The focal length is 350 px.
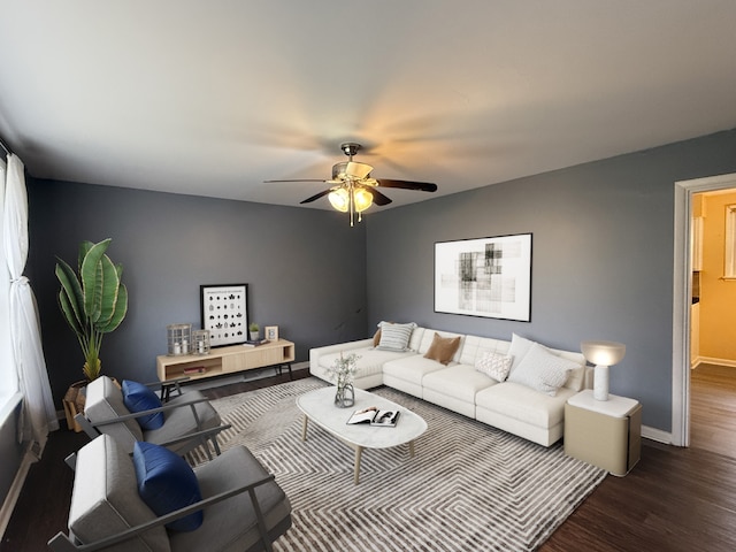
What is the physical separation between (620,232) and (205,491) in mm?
4031

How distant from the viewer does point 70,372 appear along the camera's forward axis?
13.2 feet

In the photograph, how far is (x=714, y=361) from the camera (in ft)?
18.1

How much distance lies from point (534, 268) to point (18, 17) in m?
4.43

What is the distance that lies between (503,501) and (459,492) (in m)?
0.29

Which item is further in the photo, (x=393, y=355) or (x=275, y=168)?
(x=393, y=355)

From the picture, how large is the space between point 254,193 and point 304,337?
246 centimetres

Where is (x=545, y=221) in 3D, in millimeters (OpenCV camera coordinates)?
(2027, -623, 3959)

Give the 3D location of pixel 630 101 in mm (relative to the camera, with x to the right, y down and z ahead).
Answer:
(1716, -1138, 2266)

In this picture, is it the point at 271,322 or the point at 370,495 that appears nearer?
the point at 370,495

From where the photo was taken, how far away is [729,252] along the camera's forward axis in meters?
5.37

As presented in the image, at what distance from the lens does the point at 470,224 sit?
473cm

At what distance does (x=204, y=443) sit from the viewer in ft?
9.37

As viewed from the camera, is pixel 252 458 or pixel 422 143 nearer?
pixel 252 458

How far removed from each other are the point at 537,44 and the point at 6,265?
4260mm

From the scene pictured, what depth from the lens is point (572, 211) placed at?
3738 mm

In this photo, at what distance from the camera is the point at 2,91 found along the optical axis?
2.04 metres

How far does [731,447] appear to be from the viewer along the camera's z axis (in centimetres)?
305

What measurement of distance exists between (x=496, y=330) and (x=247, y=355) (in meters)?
3.34

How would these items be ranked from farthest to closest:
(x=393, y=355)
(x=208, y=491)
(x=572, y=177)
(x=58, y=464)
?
(x=393, y=355), (x=572, y=177), (x=58, y=464), (x=208, y=491)

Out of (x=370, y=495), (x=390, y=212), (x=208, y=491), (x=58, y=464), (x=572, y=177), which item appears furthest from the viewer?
(x=390, y=212)

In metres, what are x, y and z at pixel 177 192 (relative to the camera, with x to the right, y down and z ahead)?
(-2.54, -1.11, 4.64)

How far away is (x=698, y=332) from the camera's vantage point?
569 centimetres
